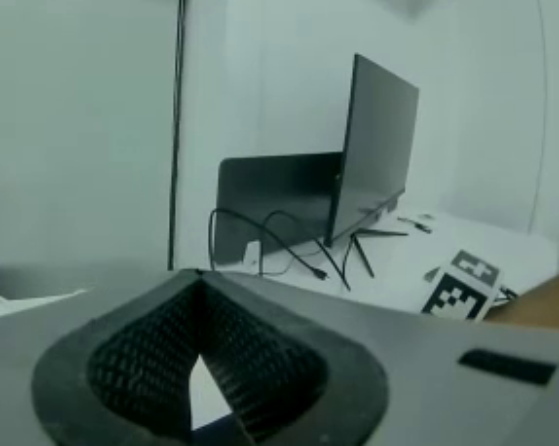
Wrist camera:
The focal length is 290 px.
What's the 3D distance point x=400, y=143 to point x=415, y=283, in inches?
15.9 in
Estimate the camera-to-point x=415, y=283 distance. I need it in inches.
27.7 in
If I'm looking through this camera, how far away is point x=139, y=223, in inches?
30.4 in
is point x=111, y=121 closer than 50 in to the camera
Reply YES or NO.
YES
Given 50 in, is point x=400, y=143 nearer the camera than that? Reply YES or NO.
YES
